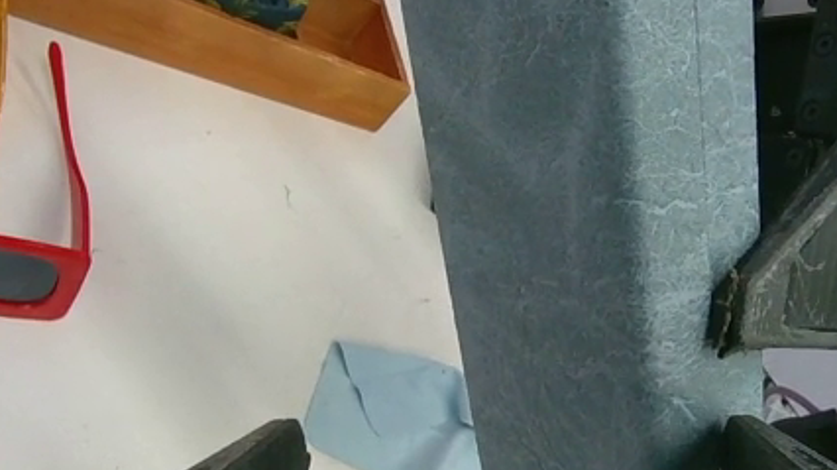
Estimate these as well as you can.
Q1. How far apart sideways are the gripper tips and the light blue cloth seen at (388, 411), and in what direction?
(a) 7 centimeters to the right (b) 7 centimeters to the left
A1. b

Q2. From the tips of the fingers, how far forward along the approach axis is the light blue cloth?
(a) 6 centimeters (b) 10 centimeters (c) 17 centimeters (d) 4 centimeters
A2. c

